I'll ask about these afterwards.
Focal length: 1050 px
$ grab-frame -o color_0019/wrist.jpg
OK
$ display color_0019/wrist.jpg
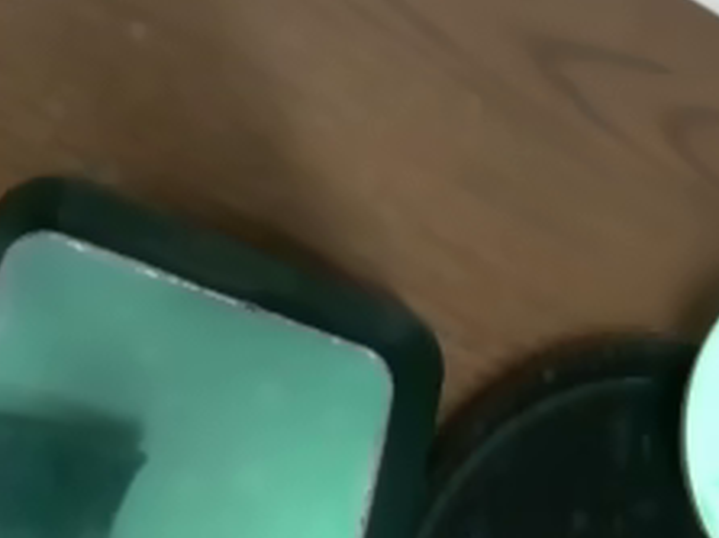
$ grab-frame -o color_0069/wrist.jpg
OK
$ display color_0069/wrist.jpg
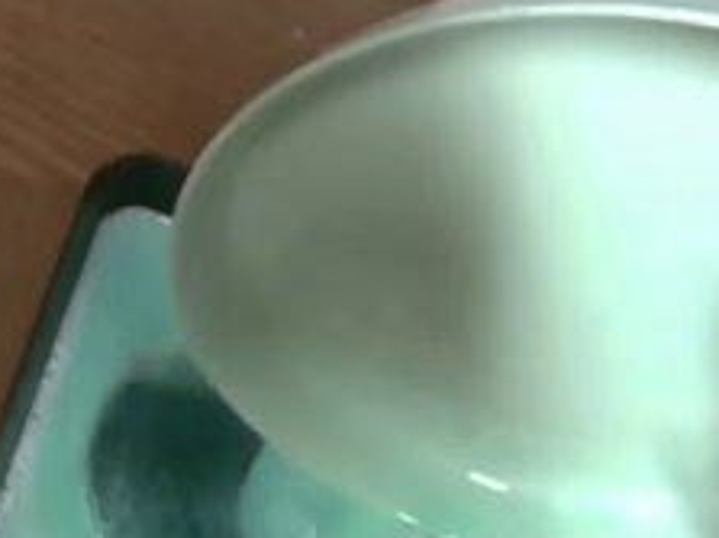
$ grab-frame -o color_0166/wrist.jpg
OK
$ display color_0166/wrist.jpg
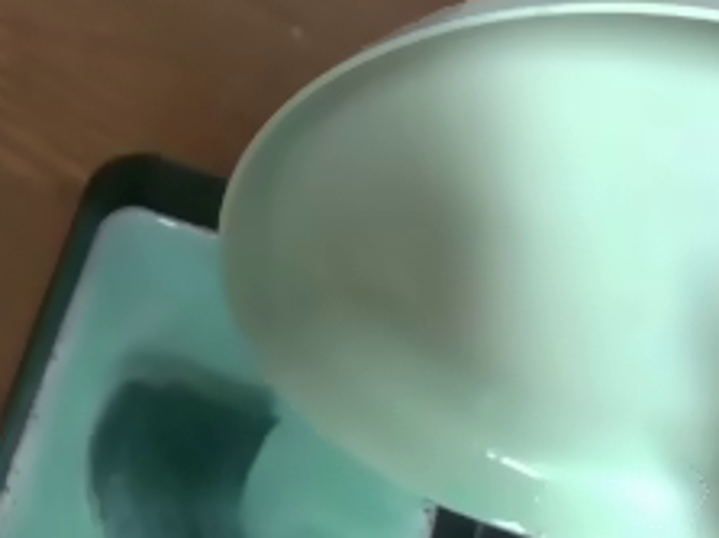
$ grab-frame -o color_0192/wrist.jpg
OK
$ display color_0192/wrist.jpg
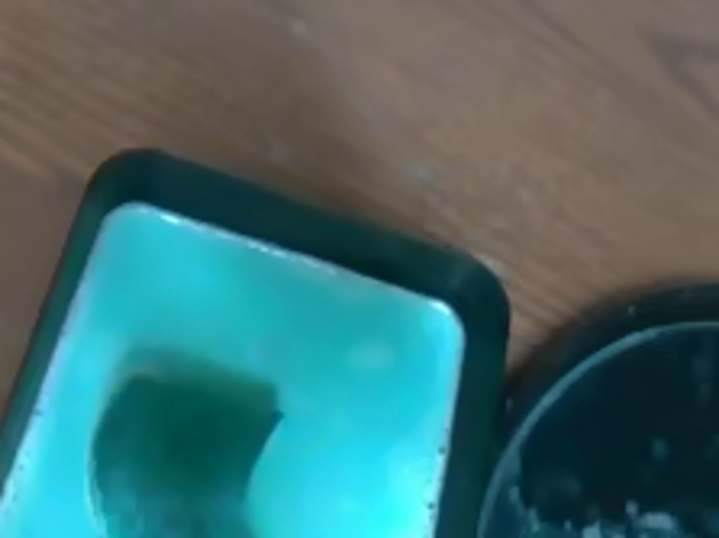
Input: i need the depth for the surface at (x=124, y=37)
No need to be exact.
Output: 50cm.
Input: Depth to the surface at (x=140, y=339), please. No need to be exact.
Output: 44cm.
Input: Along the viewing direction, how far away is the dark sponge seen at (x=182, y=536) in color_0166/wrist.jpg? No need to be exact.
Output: 41cm.
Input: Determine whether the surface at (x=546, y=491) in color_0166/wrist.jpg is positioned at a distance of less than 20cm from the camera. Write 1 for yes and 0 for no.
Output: 0
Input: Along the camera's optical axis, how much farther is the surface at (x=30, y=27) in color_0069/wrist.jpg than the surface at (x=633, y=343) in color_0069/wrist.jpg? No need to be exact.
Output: 25cm.
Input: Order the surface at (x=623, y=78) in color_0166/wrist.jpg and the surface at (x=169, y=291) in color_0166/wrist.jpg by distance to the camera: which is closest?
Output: The surface at (x=623, y=78) in color_0166/wrist.jpg.
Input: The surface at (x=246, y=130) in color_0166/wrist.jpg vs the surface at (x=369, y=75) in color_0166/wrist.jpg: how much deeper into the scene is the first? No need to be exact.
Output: 30cm.
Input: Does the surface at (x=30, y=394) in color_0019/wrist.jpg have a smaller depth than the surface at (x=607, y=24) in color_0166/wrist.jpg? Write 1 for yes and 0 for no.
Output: 0
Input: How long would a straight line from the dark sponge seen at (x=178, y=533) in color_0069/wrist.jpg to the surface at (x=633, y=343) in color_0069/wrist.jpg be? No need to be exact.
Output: 24cm.
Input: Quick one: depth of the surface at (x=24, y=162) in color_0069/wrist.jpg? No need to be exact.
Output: 46cm.
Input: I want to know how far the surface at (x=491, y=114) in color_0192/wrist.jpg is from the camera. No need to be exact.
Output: 55cm.
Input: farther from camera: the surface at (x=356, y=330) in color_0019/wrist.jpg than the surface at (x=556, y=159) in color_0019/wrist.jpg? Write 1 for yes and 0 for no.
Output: 0
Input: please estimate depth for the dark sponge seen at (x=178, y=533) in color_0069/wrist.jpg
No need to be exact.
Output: 41cm.
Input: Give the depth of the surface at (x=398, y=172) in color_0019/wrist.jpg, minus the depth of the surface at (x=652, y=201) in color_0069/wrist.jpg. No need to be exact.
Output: 30cm.
